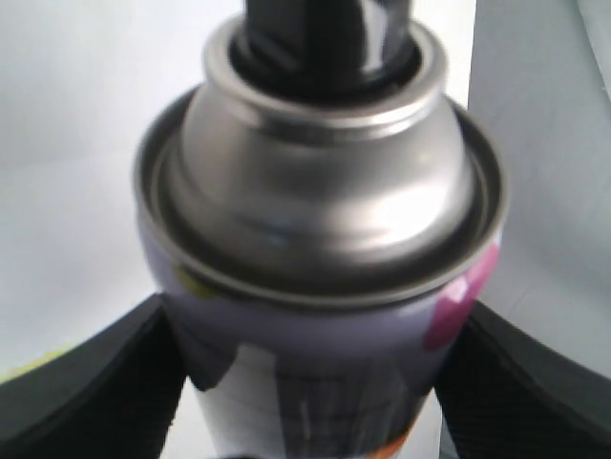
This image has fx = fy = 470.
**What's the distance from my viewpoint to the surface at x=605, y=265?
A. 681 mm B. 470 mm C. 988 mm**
A

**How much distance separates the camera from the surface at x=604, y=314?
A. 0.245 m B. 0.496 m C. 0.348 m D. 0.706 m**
D

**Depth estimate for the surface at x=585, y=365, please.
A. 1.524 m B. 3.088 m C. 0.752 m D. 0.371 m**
C

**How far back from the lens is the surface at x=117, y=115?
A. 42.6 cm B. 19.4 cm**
B

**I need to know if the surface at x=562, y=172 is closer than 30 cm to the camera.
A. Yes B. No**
B

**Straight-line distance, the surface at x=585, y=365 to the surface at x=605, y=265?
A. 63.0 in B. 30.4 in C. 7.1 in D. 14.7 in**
C

